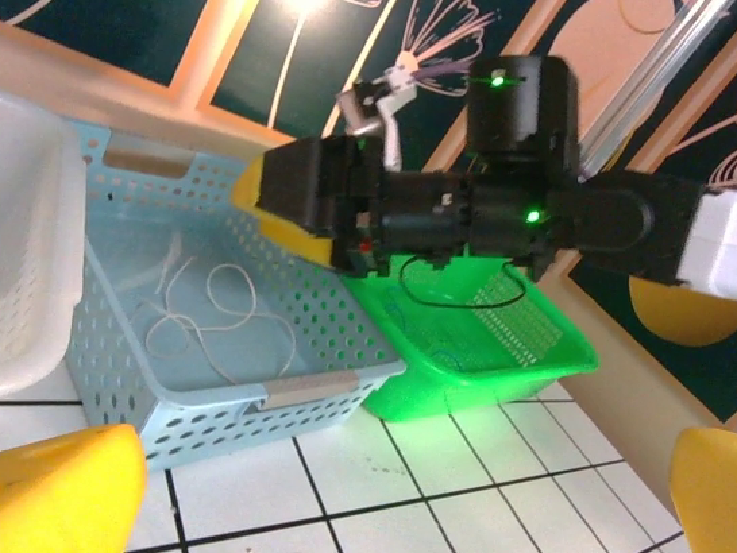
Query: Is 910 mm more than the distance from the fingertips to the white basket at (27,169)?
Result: yes
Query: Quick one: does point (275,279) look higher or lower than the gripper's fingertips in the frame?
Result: higher
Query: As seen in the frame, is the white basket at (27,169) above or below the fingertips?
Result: above
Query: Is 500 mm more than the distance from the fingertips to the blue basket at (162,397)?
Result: yes
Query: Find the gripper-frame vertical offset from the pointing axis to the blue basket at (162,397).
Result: down 105 mm
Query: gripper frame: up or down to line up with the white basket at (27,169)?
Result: down
